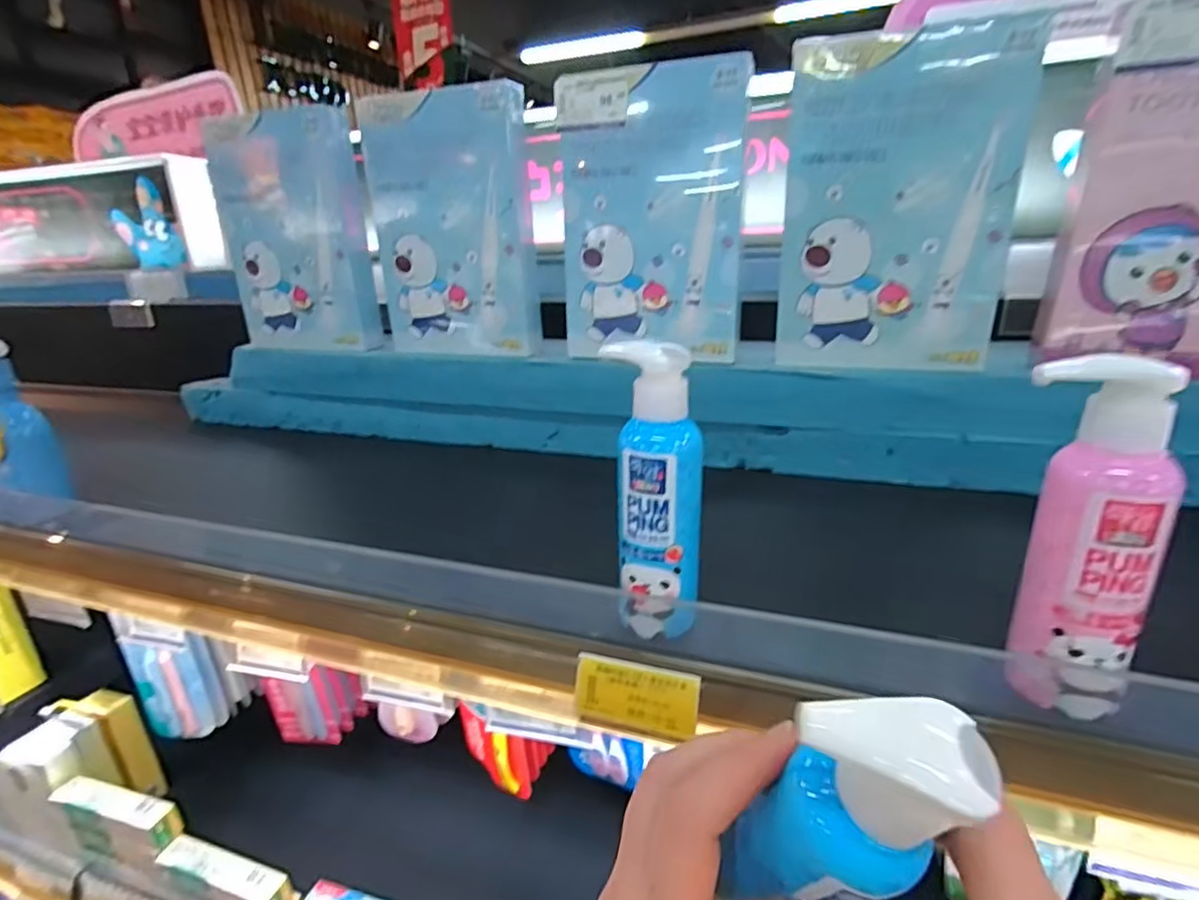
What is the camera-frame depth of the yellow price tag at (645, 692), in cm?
31.6
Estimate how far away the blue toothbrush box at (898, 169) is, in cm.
43.4
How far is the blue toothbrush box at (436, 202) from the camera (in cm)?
56.7
